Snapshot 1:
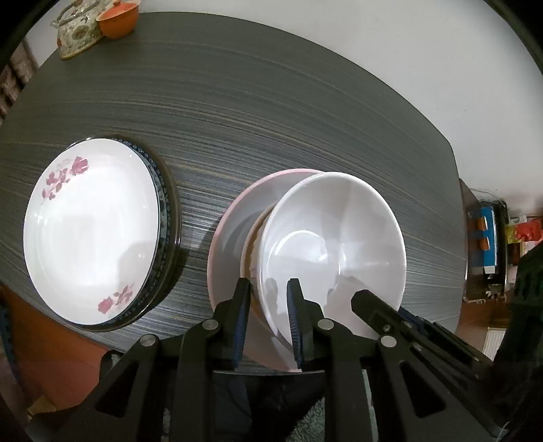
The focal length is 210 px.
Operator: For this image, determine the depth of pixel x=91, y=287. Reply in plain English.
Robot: It's 14.1 centimeters away.
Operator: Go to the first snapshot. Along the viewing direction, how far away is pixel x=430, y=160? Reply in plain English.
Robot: Close to 34.9 centimeters.
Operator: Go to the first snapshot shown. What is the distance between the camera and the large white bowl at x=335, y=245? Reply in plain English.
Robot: The large white bowl at x=335, y=245 sits about 15.1 centimeters away.
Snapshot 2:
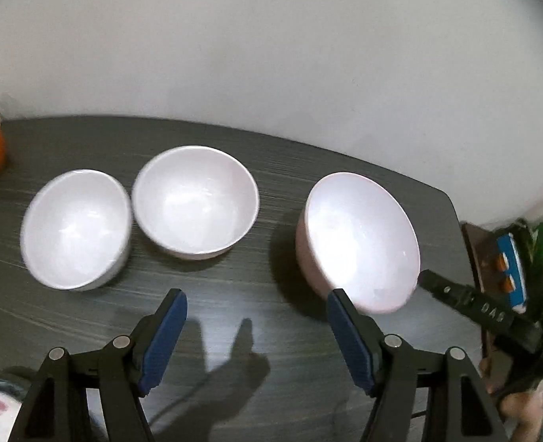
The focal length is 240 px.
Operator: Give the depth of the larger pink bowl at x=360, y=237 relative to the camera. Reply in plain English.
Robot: 25.2 centimeters from the camera.
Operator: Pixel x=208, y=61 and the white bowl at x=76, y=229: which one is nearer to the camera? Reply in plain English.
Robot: Pretty sure it's the white bowl at x=76, y=229.
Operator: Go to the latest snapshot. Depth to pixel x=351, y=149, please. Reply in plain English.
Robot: I'd say 35.9 centimeters.
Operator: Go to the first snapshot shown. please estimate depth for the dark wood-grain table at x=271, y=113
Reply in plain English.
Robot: Around 22.8 centimeters.
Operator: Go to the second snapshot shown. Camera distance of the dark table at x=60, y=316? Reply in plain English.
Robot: The dark table at x=60, y=316 sits about 14.9 centimeters away.
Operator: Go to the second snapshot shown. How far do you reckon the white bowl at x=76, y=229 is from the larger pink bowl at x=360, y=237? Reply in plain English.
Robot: I'd say 28.6 centimeters.
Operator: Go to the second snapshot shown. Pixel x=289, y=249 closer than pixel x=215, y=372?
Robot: nope
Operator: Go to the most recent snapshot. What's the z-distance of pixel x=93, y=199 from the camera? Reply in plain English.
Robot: 17.5 centimeters or so.
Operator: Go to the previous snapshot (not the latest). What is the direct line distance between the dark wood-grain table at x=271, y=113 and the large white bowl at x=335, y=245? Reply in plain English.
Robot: About 18.0 centimeters.
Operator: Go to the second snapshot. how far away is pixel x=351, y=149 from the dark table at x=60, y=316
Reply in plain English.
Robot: Looks like 42.9 centimeters.
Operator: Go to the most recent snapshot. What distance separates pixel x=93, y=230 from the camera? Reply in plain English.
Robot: It's 18.4 centimeters away.
